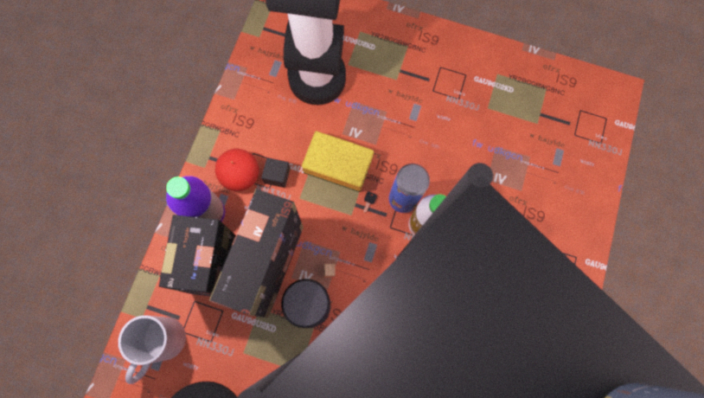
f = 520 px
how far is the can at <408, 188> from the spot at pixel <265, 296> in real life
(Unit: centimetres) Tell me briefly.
Roughly 27.1 centimeters in a straight line.
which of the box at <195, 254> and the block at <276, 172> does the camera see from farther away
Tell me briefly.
The farther one is the block.
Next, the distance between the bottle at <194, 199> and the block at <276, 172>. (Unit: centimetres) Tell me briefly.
Just about 16.7 centimeters.
